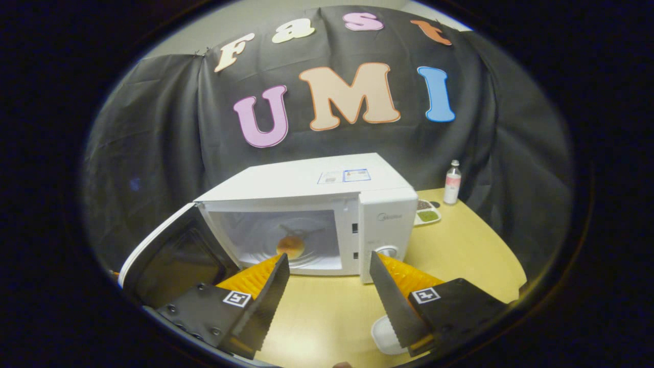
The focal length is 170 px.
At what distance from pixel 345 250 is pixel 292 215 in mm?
299

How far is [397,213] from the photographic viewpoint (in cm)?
20.6

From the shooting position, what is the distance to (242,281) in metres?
0.085

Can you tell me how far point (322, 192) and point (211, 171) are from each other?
0.707 m

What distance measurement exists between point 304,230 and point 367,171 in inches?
11.05

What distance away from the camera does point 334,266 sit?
13.02 inches

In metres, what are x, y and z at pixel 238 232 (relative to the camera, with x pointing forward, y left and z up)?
(0.402, 0.252, -0.144)

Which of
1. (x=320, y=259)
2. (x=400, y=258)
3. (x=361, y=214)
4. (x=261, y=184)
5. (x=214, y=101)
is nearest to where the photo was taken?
(x=361, y=214)

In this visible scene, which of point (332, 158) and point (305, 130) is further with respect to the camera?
point (305, 130)

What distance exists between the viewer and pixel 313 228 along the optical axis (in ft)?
1.558

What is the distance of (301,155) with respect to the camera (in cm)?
67.9

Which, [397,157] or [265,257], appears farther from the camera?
[397,157]

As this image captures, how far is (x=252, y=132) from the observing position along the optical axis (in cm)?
65.1

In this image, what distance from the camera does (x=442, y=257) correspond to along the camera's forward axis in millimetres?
315

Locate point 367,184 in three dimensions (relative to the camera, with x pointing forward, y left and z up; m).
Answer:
(0.245, -0.063, 0.006)

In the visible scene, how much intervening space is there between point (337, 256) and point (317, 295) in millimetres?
119

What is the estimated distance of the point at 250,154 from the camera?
0.696 metres

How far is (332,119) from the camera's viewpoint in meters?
0.596

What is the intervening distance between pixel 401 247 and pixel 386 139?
51.4 cm

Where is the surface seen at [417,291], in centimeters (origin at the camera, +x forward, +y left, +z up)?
(6.5, -5.2, -6.7)

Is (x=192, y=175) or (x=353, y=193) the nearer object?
(x=353, y=193)

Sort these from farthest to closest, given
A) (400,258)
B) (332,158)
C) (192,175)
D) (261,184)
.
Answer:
(192,175), (332,158), (261,184), (400,258)

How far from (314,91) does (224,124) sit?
47.4 centimetres
